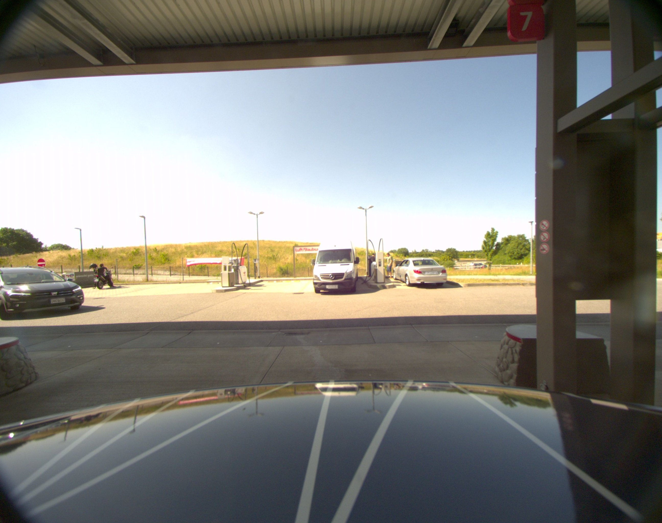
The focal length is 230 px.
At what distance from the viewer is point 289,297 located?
35.5 ft

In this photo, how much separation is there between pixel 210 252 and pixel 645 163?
51196 mm

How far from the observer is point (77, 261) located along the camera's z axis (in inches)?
1668

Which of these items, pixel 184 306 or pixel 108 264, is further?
pixel 108 264

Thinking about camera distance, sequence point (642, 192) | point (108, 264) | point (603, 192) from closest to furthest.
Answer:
point (642, 192)
point (603, 192)
point (108, 264)

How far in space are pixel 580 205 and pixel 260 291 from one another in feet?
41.1

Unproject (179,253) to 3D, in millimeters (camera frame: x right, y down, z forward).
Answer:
(-29407, -2034, 44646)

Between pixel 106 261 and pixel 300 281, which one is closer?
pixel 300 281

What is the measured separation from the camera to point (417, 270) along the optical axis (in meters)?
11.3

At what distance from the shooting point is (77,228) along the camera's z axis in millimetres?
20602

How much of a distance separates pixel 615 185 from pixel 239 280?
14.1 meters

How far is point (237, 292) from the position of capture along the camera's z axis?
12367mm

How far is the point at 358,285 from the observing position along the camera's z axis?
45.4ft

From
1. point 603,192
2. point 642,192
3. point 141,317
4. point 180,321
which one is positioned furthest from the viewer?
point 141,317

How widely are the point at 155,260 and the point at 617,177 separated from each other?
5203cm

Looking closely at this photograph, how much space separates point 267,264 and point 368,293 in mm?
31046

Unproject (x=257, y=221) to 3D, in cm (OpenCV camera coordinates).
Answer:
(-561, -321, 1751)

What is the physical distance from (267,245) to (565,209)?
5179cm

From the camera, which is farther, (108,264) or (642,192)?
(108,264)

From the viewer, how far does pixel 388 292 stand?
437 inches

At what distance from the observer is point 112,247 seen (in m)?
49.1

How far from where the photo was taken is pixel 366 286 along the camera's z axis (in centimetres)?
1300

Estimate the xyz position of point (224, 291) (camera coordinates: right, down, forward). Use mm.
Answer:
(-5506, 1396, 11852)
